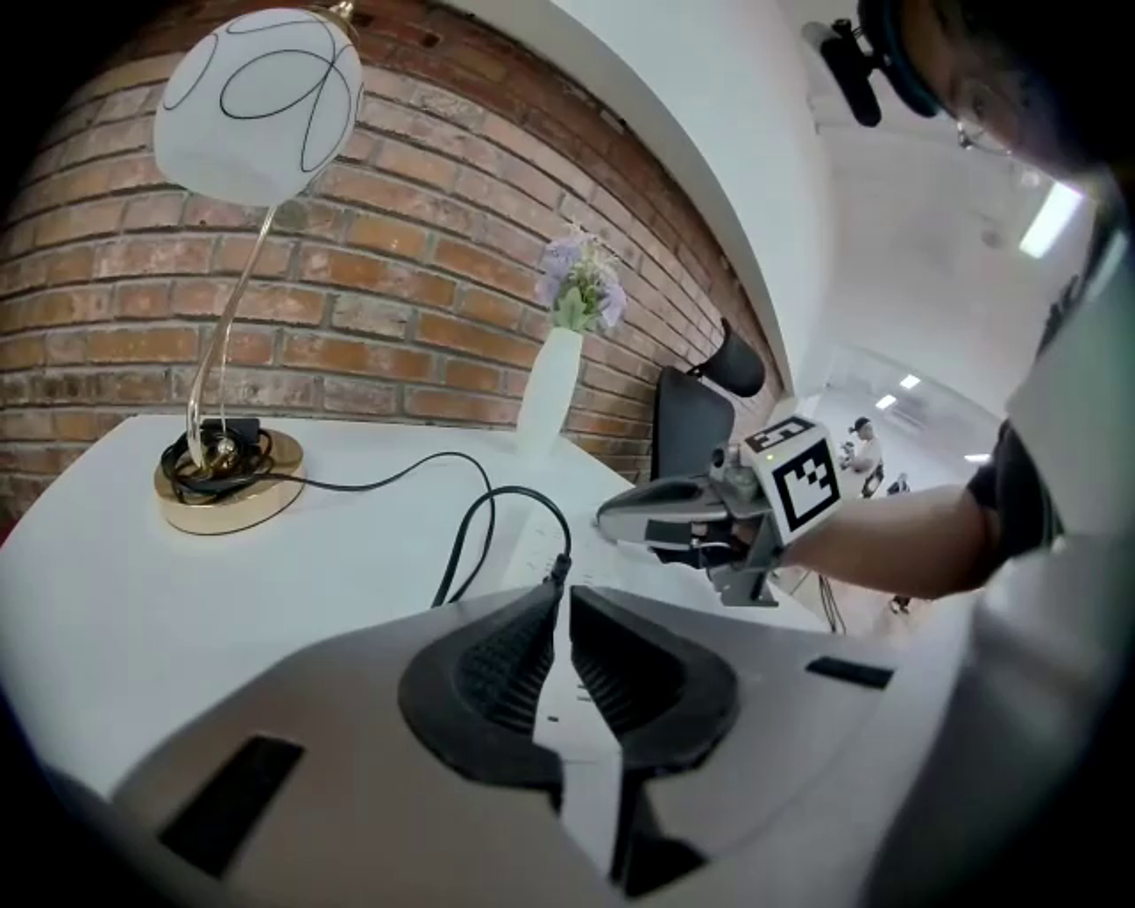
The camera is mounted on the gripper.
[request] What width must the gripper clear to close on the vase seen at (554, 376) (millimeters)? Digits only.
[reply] 68
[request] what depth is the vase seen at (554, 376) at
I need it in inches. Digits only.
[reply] 15.3
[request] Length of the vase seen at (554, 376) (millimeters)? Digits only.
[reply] 205
